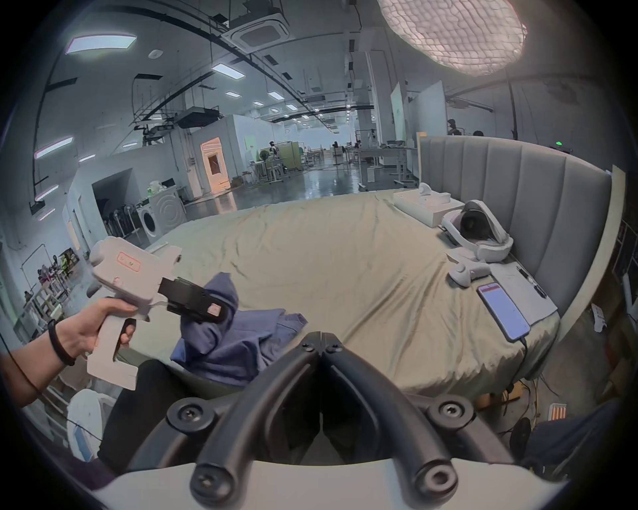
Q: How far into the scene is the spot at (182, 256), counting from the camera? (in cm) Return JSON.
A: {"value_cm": 73.4}
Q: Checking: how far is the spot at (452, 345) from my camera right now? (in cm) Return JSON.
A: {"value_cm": 25.2}
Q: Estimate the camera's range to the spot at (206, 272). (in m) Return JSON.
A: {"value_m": 0.575}
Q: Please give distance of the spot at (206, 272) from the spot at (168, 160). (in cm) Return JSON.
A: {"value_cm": 821.3}
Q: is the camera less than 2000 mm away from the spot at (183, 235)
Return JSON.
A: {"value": true}
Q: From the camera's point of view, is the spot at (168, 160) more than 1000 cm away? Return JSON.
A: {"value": false}
